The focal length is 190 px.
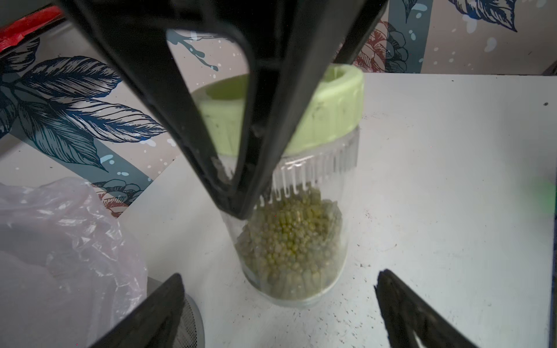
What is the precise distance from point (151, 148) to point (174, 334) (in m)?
0.59

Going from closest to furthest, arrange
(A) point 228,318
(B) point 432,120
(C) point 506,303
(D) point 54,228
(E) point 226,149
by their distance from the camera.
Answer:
1. (E) point 226,149
2. (D) point 54,228
3. (C) point 506,303
4. (A) point 228,318
5. (B) point 432,120

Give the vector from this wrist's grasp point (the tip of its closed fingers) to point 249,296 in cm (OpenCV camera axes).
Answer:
(-4.1, 12.4, 19.3)

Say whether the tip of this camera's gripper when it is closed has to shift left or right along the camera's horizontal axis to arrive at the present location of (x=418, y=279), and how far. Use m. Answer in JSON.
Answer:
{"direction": "right", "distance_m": 0.171}

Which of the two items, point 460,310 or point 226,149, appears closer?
point 226,149

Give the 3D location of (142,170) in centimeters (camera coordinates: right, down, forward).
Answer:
(-38.7, 0.1, 56.2)

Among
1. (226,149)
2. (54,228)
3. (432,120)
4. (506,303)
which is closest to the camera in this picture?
(226,149)

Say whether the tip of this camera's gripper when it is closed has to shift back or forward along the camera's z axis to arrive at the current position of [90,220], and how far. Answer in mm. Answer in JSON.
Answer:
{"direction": "forward", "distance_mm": 67}

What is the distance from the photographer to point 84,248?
0.516 ft

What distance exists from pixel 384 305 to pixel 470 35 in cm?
58.2

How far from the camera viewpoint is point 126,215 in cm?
50.3

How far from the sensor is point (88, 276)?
15.6cm

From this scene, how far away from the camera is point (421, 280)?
0.770 ft

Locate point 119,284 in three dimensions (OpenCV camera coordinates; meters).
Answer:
(-0.134, 0.091, 0.166)

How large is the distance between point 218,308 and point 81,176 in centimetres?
46.0

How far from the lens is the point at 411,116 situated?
38.2 cm

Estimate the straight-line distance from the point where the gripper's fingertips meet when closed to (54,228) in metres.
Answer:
0.17

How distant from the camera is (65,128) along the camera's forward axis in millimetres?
431

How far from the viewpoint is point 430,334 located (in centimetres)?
6.3

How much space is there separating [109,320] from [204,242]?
219mm

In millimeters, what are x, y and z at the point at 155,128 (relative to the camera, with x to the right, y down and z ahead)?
(-349, -111, 561)

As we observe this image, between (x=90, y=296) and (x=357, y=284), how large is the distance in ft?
0.90

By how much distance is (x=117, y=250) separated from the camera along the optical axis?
168 mm

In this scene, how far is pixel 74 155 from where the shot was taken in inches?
17.84

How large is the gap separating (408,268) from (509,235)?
120 millimetres

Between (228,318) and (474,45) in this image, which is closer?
(228,318)

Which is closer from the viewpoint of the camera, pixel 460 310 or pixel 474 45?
pixel 460 310
